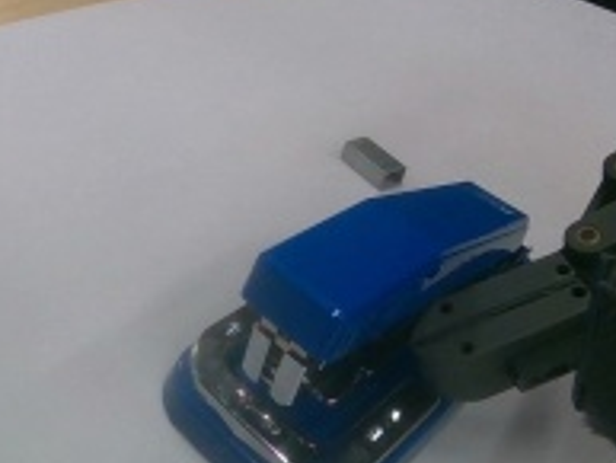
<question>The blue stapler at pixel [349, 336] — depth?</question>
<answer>13.9 centimeters</answer>
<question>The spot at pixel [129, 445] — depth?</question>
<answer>16.4 centimeters</answer>
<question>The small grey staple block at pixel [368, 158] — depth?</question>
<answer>28.2 centimeters</answer>
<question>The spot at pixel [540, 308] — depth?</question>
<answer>16.3 centimeters</answer>
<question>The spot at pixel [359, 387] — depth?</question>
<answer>16.8 centimeters</answer>
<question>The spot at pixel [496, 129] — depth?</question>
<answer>34.3 centimeters</answer>
